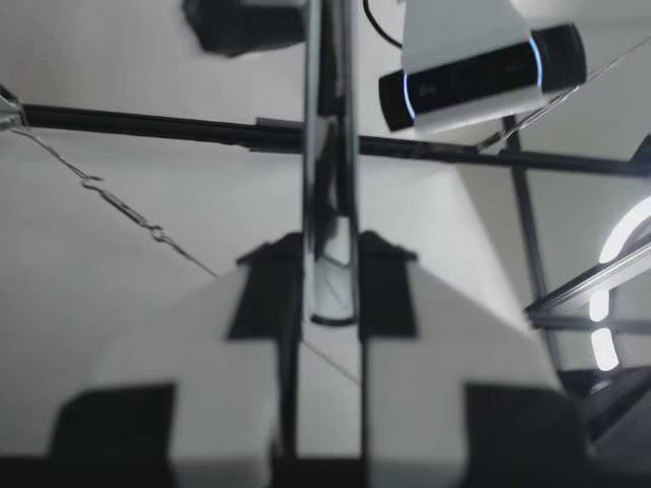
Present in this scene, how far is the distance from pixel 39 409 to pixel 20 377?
39mm

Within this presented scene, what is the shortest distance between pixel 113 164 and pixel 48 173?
0.077m

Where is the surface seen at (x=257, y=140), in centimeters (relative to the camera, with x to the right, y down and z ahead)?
(-8.7, -15.1, 87.3)

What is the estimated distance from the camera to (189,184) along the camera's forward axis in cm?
81.5

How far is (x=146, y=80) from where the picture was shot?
0.897 meters

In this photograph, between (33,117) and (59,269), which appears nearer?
(59,269)

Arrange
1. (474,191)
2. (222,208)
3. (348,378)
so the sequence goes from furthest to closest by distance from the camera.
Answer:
(474,191) > (222,208) > (348,378)

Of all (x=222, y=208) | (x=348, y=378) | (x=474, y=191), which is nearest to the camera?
(x=348, y=378)

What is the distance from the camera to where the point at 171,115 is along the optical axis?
3.004 ft

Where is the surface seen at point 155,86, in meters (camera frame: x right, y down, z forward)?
(-0.233, -0.232, 0.902)

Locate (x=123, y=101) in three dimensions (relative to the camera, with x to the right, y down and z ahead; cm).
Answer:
(-27.5, -21.0, 89.6)

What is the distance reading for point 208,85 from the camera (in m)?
0.921

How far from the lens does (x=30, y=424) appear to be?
578 millimetres

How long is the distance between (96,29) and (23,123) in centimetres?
15.8

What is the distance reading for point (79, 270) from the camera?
69.5 centimetres

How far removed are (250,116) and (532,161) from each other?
41.6 centimetres

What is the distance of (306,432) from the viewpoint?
24.49 inches

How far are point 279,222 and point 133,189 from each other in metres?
0.181

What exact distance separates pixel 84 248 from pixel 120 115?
22.9 cm

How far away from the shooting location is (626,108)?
1226 mm

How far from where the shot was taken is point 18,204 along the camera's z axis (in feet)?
2.427

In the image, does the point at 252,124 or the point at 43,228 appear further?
the point at 252,124

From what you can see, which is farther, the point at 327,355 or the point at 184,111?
the point at 184,111
